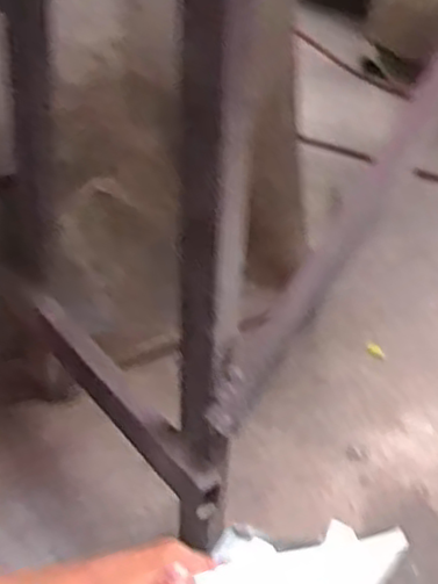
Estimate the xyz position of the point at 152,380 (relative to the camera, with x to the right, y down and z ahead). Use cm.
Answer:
(-9.6, 12.9, 115.0)

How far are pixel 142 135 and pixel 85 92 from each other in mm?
89

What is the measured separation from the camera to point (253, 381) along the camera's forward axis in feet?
2.29

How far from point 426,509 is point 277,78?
0.57 m

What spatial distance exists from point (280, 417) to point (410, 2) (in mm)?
1216

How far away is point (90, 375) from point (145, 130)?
1.271 feet

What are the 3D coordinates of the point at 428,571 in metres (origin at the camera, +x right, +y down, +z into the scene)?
(0.245, 0.327, 0.896)

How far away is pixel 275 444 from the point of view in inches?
41.09

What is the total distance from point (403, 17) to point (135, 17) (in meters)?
1.09

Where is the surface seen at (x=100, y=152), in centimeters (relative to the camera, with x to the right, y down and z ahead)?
(-15.8, -18.5, 109.4)

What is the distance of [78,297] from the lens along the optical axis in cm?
118.1

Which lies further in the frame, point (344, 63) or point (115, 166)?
point (344, 63)

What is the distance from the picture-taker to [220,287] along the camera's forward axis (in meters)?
0.65

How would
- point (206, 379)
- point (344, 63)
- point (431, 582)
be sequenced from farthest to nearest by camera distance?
point (344, 63), point (431, 582), point (206, 379)

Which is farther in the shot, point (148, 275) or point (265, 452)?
point (148, 275)

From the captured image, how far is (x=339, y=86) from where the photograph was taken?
1900 millimetres

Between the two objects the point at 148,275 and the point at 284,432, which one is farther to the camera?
the point at 148,275

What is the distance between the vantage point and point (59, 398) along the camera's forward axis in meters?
1.06

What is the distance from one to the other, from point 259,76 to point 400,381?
481 millimetres

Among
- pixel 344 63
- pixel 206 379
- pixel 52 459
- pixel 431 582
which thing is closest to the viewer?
pixel 206 379

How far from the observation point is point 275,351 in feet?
2.26

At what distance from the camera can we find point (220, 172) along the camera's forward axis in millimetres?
602

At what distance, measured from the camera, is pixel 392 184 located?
1542 millimetres
